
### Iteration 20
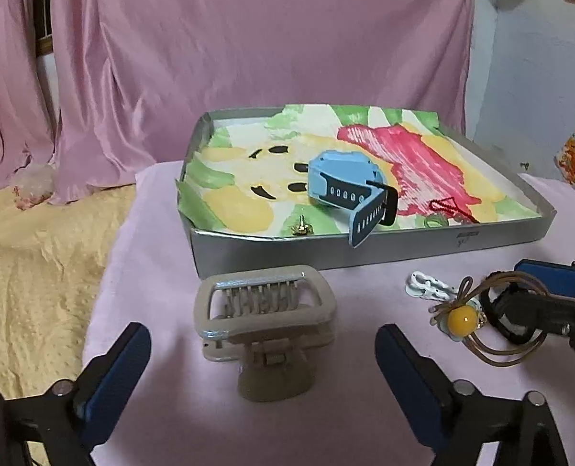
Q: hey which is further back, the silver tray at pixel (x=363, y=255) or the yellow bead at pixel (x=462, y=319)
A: silver tray
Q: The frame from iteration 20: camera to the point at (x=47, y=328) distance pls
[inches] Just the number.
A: 14.4

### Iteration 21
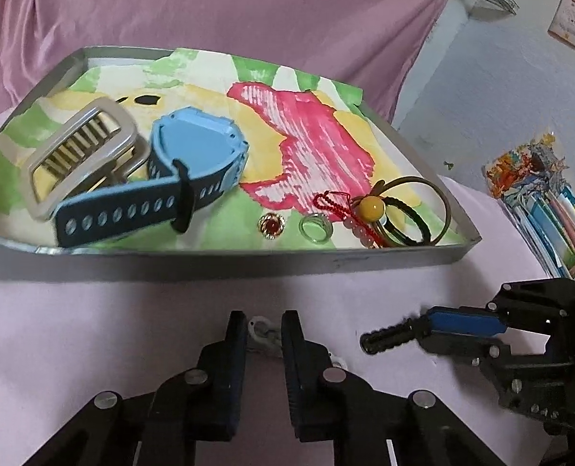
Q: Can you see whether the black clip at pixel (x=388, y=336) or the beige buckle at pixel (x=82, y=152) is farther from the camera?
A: black clip
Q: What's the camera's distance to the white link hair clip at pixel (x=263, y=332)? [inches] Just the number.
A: 5.0
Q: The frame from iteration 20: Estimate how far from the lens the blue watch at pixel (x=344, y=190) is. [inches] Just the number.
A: 7.3
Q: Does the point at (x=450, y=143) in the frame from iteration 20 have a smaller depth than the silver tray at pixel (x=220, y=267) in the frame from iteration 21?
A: No
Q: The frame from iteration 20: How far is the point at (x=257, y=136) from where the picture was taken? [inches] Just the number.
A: 13.0
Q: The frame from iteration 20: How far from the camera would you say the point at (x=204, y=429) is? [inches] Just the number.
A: 4.0
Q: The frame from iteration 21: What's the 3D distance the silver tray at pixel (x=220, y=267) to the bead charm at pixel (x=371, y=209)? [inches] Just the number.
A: 4.6
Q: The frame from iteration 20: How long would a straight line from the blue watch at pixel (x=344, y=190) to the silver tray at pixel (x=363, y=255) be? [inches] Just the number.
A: 1.7
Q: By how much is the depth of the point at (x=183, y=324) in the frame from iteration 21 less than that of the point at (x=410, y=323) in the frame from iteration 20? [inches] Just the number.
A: 1.5
